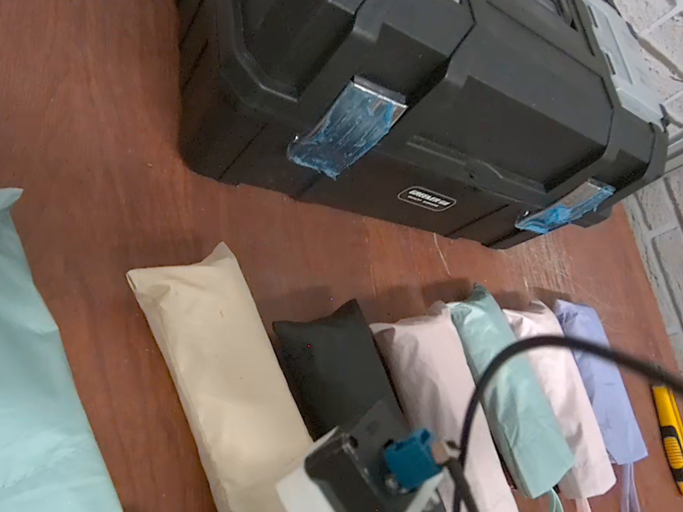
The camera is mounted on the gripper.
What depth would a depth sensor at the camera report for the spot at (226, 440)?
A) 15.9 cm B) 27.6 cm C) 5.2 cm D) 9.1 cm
B) 27.6 cm

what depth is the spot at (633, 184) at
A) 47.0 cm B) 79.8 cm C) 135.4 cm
A) 47.0 cm

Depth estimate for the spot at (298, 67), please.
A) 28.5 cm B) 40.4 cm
A) 28.5 cm

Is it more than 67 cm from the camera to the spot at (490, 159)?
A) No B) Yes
A) No

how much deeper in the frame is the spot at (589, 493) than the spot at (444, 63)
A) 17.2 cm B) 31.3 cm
A) 17.2 cm

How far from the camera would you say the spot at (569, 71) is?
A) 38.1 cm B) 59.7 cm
A) 38.1 cm

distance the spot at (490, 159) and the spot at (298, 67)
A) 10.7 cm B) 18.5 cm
B) 18.5 cm

